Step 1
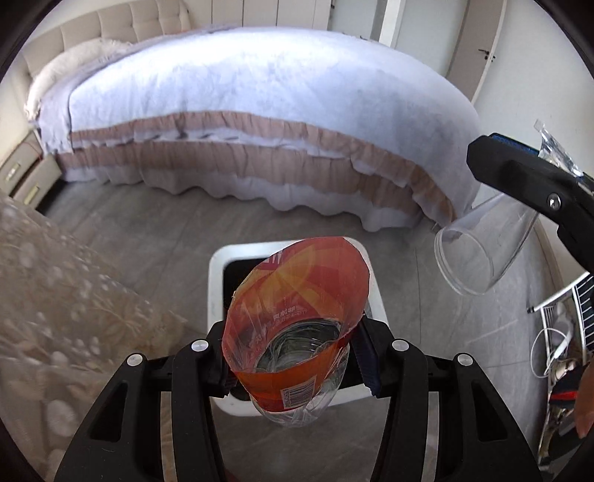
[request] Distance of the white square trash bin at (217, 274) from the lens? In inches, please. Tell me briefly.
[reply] The depth is 10.2 inches.
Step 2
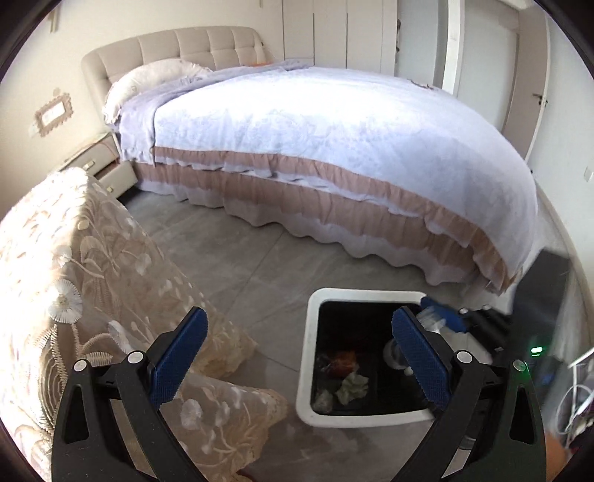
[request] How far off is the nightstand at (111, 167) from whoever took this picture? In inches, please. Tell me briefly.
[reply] The depth is 34.5 inches.
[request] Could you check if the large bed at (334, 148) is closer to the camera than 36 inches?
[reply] Yes.
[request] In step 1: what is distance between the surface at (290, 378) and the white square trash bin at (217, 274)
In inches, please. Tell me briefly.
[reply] Around 8.5 inches.
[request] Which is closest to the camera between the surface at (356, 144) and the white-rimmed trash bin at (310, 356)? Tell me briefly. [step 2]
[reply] Should be the white-rimmed trash bin at (310, 356).
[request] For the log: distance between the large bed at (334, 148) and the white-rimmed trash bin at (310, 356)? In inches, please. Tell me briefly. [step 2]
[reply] Looks like 17.4 inches.
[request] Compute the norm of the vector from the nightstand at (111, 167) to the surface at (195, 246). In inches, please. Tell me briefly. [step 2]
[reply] My estimate is 30.0 inches.
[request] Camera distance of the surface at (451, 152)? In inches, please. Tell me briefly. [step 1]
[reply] That's 14.1 inches.
